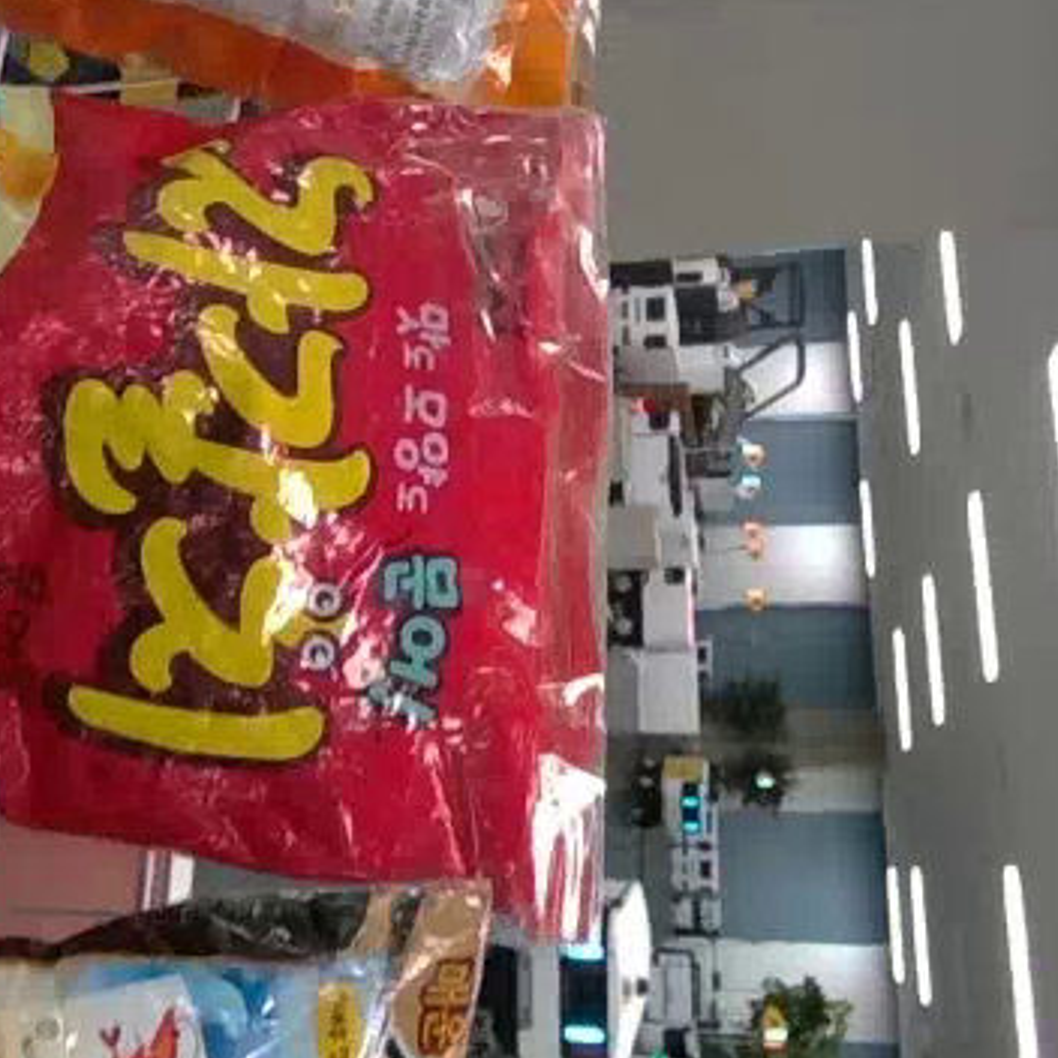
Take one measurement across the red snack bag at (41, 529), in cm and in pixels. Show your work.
Real size ≈ 13.4 cm
Opposite edges: (28, 822), (61, 99)
Size in pixels = √((61 − 28)² + (822 − 99)²) = 724 px
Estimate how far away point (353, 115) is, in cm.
24.1
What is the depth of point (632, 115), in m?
1.949
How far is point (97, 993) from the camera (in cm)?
17.4
